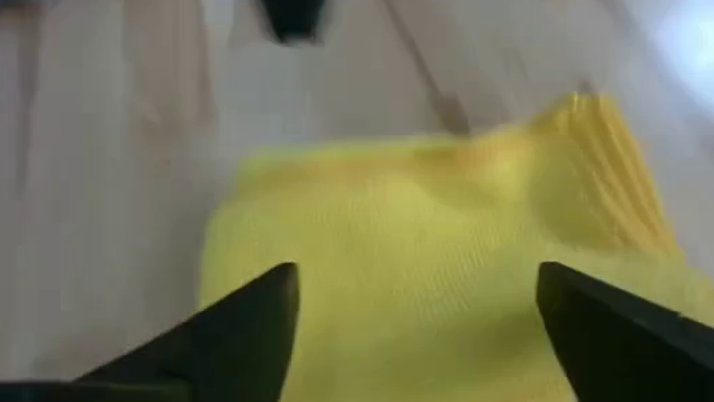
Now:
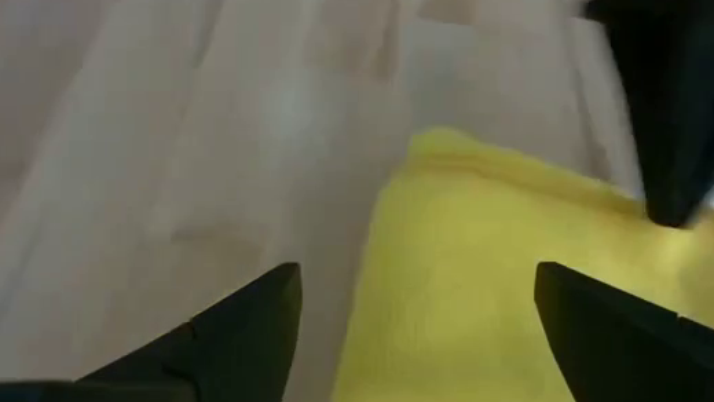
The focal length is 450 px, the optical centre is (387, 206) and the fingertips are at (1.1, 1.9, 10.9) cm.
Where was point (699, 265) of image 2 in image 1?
[542, 176]
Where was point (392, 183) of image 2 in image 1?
[219, 213]
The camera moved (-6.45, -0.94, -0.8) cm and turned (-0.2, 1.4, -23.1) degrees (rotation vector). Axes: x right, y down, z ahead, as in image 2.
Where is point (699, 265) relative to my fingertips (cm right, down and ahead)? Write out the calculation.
In image 1: (542, 176)
Lens distortion: small
With the camera's turn undone = (542, 176) rotated by (0.2, -1.4, 23.1) degrees = (530, 235)
Disparity in x = 530 - 699 = -169 px
Pixels from centre = 530 - 387 = 143 px
Depth = (focal length × move right - pixels from centre × move ahead) / disparity = (450 × (-6.45) - 143 × (-0.8)) / (-169) = (-2902.5 - (-114.4)) / (-169) = -2788.1 / (-169) = 16.5 cm
Right of the camera ≈ 11.6 cm
Down from the camera ≈ 2.2 cm
From the fingertips = (right, down, depth) - fingertips = (11.6, 2.2, 16.5) - (1.1, 1.9, 10.9) = (10.5, 0.3, 5.6) cm
Between the fingers? no
